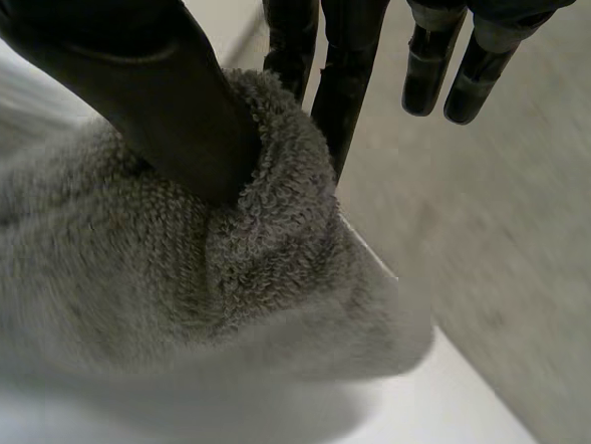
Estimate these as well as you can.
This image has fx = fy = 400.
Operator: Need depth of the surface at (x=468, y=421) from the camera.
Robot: It's about 47 cm away.
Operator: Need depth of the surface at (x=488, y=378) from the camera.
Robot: It's about 56 cm away.
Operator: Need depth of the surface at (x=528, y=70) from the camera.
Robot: It's about 57 cm away.
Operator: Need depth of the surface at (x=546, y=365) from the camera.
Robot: It's about 52 cm away.
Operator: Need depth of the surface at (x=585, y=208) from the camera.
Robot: It's about 51 cm away.
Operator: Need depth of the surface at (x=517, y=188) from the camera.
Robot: It's about 56 cm away.
